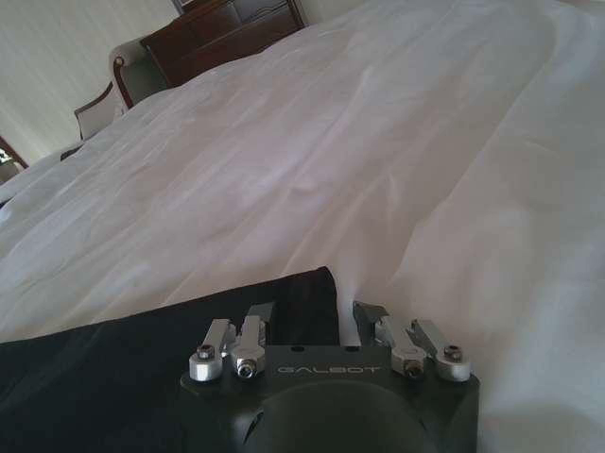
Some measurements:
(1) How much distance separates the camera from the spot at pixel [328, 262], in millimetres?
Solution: Roughly 253 millimetres from the viewpoint.
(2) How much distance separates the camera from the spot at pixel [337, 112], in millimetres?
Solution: Roughly 459 millimetres from the viewpoint.
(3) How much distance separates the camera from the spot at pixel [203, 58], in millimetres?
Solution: Roughly 2776 millimetres from the viewpoint.
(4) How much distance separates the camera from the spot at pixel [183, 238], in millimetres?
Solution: Roughly 370 millimetres from the viewpoint.
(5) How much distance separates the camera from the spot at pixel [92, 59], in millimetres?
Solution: Roughly 3281 millimetres from the viewpoint.
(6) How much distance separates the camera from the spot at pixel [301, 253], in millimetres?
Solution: Roughly 277 millimetres from the viewpoint.
